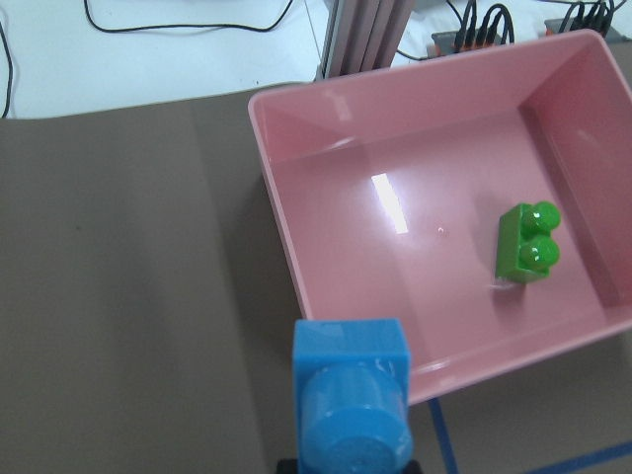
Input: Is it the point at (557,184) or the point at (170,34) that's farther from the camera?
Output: point at (170,34)
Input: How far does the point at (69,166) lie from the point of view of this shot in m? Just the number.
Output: 0.424
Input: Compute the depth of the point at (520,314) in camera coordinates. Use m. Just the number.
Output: 0.428
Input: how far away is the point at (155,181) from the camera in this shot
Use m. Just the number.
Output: 0.428
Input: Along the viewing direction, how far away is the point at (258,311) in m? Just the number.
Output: 0.402
